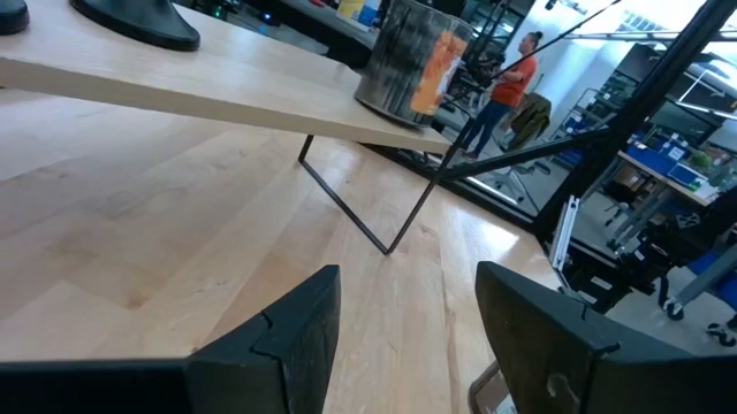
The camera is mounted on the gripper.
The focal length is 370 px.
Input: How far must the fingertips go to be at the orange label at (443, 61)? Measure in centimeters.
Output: 21.6
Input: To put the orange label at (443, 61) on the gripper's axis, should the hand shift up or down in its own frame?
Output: up
